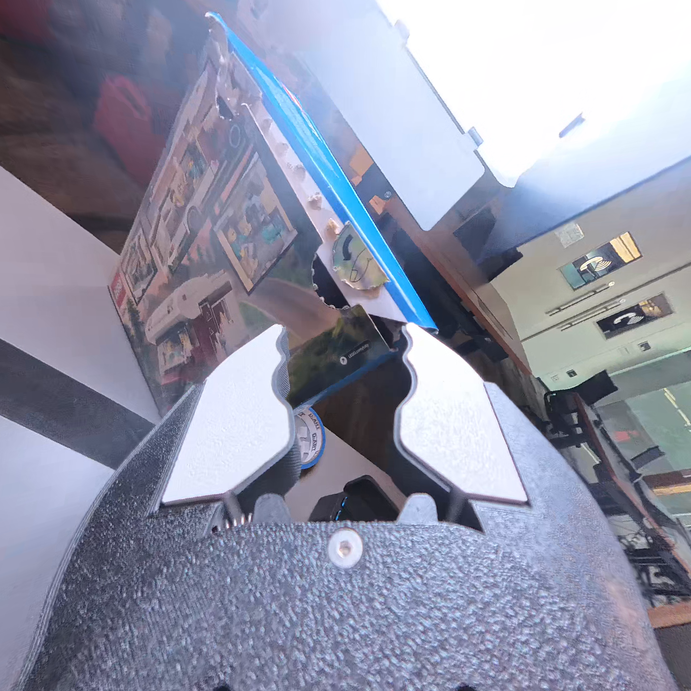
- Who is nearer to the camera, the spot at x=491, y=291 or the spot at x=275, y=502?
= spot at x=275, y=502
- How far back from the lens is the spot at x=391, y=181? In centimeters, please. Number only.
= 23.9
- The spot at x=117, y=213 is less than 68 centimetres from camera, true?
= No.
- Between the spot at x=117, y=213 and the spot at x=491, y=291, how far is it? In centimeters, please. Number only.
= 207.7
